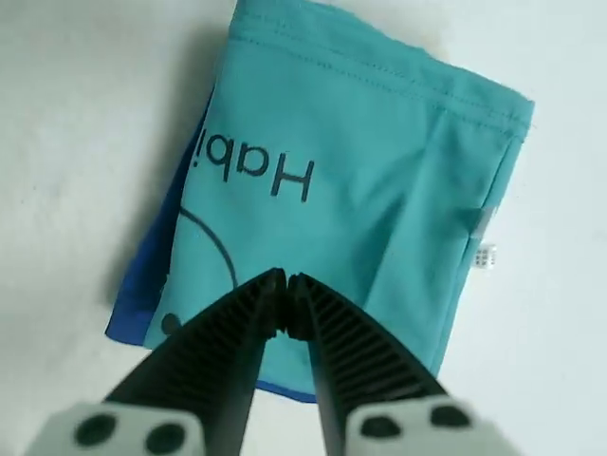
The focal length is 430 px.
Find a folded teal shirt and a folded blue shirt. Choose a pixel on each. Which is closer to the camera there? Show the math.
Folded teal shirt: pixel (379, 190), depth ≈ 18.8 cm
Folded blue shirt: pixel (133, 318), depth ≈ 21.5 cm
Compare the depths: 18.8 < 21.5
Closer: folded teal shirt
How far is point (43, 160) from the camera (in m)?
0.209
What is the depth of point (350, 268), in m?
0.195
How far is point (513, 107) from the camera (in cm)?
18.7
